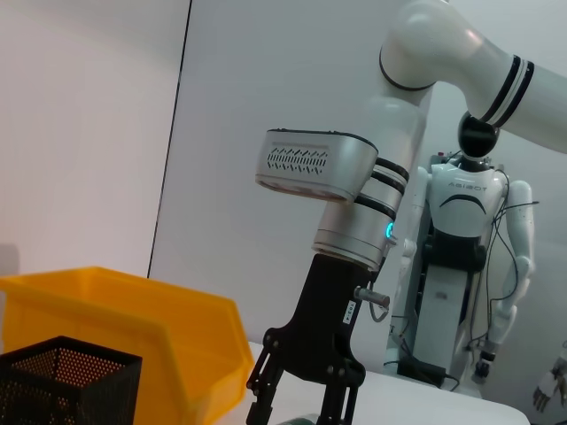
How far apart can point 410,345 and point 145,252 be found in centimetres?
194.4

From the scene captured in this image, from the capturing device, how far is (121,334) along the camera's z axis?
45.8 centimetres

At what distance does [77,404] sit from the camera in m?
0.322

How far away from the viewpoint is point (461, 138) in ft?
7.149

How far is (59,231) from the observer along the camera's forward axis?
678 mm

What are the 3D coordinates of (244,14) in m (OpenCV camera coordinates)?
(-0.053, -0.318, 0.862)

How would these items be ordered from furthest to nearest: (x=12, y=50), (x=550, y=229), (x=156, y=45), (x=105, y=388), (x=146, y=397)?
(x=550, y=229) > (x=156, y=45) > (x=12, y=50) > (x=146, y=397) > (x=105, y=388)

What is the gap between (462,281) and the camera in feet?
8.031

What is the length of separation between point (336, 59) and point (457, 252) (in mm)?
1719

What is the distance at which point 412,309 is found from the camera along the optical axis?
255.5 centimetres

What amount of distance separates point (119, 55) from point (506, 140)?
2243 millimetres

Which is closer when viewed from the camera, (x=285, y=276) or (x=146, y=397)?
(x=146, y=397)

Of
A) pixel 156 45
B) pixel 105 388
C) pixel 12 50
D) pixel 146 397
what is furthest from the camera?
pixel 156 45

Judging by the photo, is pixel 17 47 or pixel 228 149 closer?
pixel 17 47

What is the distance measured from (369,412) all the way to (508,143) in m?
2.227

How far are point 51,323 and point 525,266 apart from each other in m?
2.122

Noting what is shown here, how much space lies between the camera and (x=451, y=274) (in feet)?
8.056

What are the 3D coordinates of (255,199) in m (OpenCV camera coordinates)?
(-0.035, -0.024, 0.860)

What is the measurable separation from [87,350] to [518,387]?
259.9 centimetres

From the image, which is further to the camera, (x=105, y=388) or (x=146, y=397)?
(x=146, y=397)

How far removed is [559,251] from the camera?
2.510 m

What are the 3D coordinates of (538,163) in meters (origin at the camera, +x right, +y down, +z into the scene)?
(1.208, -0.239, 2.529)

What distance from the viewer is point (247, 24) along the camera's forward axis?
86.1cm
